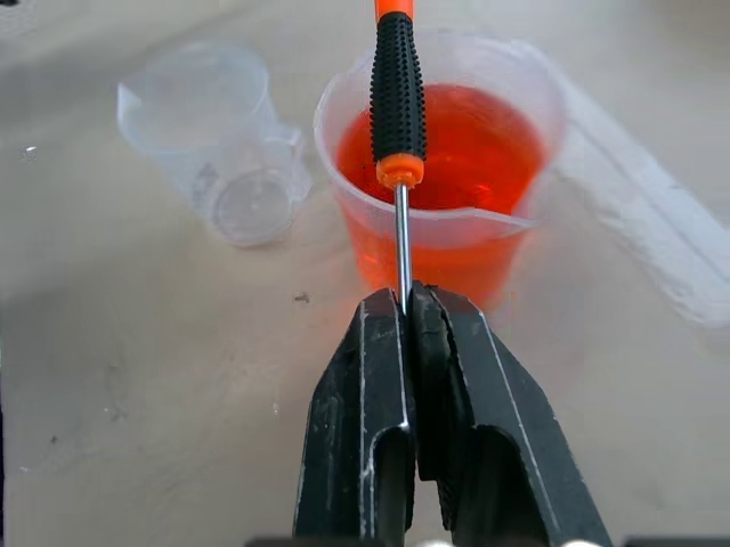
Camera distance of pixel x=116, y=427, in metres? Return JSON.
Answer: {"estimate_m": 0.193}
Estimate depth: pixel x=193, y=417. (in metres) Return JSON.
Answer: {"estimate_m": 0.189}
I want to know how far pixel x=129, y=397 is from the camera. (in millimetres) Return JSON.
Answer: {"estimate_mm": 198}
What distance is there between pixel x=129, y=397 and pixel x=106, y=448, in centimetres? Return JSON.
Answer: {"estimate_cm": 2.2}
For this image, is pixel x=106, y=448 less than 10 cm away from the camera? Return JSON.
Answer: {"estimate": false}
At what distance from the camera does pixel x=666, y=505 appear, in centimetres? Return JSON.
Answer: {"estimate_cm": 15.4}
